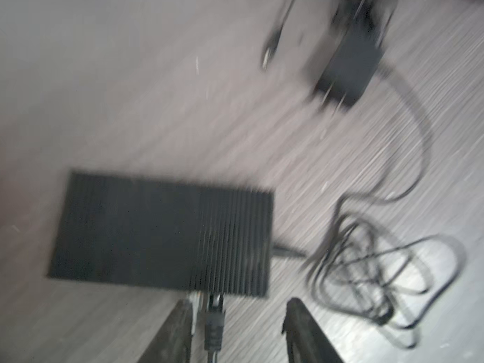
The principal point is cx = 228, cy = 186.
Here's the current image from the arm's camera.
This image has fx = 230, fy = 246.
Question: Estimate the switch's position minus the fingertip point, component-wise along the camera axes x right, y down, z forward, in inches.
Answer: (-1.9, -0.7, 2.3)

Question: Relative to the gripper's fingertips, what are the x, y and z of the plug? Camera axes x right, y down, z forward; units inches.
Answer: (-0.6, 1.3, 2.2)

